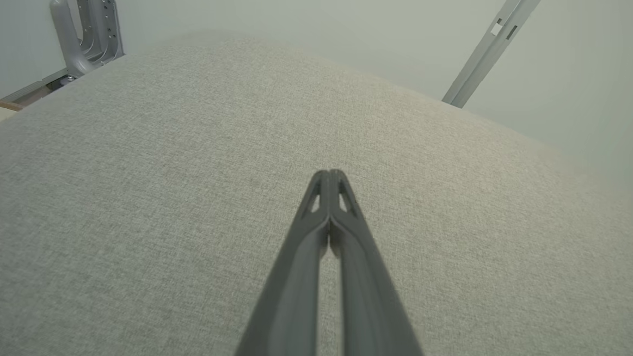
the spot at (445, 29) distance from lens: 62.4 centimeters.
depth order the spot at (449, 16) vs the spot at (174, 61) - farther: The spot at (449, 16).
depth to the spot at (493, 214): 25.1 centimeters.
